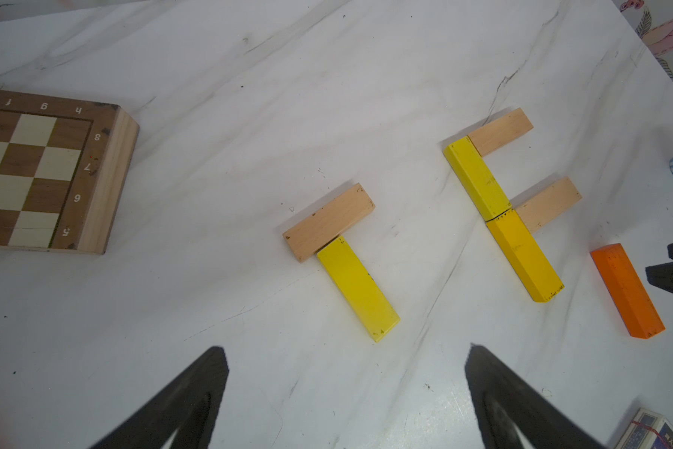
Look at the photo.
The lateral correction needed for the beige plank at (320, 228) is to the left.
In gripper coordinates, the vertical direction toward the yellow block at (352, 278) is down.
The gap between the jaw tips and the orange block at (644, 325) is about 34.7 cm.
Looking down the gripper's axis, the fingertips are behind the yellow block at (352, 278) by 11.8 cm.
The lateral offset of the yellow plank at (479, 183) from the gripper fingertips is 14.2 cm right.
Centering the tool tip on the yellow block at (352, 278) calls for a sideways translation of 0.4 cm right.
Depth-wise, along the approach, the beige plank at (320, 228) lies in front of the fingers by 14.3 cm.
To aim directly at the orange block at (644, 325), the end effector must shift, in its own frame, down.
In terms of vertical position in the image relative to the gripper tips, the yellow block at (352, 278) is further up.
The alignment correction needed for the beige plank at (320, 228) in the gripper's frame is 2.6 cm left and 2.5 cm down.
